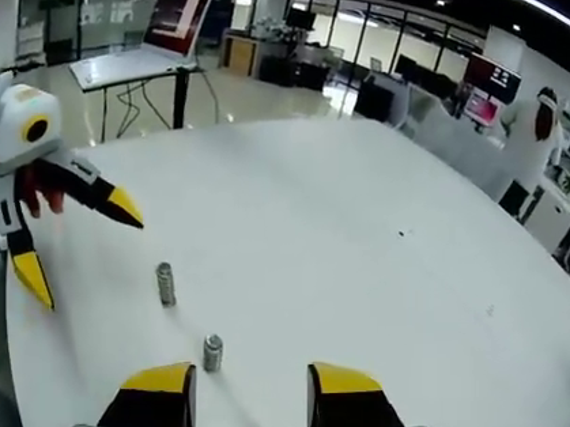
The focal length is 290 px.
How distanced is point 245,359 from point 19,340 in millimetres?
246

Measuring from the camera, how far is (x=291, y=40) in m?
4.019

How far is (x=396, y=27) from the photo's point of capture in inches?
152.06

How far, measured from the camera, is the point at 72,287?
0.835 ft

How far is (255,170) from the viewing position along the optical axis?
546mm

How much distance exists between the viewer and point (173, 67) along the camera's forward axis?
0.555 meters

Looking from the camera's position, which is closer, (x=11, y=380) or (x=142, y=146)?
(x=11, y=380)

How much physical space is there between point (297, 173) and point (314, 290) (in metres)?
0.288

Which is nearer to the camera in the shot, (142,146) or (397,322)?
(397,322)

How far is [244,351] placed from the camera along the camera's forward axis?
0.255m

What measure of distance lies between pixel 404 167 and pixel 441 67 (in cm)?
439.9

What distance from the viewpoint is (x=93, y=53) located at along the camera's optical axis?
3571 mm

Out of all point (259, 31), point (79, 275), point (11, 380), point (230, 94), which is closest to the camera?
point (11, 380)

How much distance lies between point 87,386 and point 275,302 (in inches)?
8.61

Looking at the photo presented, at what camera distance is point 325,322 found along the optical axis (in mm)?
305

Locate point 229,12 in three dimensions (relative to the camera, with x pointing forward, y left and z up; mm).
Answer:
(4029, 790, 3490)

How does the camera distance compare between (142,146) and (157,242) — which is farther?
(142,146)

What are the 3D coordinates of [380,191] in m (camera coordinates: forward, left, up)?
(0.596, -0.205, 0.051)

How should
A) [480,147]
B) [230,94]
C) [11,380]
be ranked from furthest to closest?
[230,94] → [480,147] → [11,380]

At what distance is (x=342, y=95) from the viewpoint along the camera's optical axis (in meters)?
4.213

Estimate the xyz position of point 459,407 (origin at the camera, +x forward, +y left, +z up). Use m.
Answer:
(0.236, -0.219, -0.214)

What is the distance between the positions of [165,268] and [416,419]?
0.304 meters

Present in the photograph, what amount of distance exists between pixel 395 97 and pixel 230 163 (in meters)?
3.550
